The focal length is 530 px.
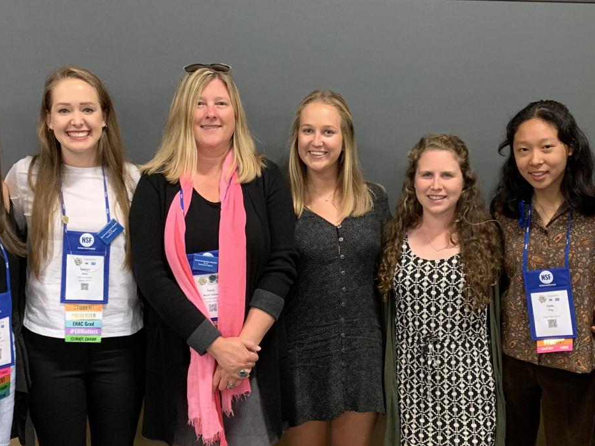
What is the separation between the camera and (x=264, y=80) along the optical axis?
2.47m

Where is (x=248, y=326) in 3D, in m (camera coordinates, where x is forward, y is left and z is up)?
(1.87, 0.17, -0.36)

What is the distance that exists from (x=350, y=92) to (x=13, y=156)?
1.62 metres

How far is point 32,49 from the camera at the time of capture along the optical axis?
2.40m

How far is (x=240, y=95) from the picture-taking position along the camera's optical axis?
2.48 meters

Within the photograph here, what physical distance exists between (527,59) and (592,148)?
0.54 metres

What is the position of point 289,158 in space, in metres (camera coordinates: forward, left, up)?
(2.26, 0.03, 0.28)

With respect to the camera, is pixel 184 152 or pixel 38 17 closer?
pixel 184 152

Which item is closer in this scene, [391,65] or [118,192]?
[118,192]

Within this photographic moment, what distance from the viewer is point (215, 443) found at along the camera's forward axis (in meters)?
1.93

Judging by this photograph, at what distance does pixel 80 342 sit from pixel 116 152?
0.73m

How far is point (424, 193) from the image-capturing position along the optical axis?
2.06m

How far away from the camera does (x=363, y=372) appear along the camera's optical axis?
2091 mm

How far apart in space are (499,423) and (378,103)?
1.46 meters

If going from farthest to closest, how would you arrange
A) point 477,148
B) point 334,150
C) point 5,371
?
point 477,148 > point 334,150 > point 5,371

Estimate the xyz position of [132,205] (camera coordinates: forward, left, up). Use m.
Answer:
(1.91, 0.60, 0.06)

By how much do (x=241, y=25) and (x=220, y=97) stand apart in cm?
63

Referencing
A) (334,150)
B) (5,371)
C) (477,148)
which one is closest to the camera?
(5,371)

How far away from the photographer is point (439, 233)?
2.12m

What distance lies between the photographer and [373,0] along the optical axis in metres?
2.46

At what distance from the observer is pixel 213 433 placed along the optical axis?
1845 millimetres

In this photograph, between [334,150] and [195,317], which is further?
[334,150]

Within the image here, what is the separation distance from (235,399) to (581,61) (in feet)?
7.18
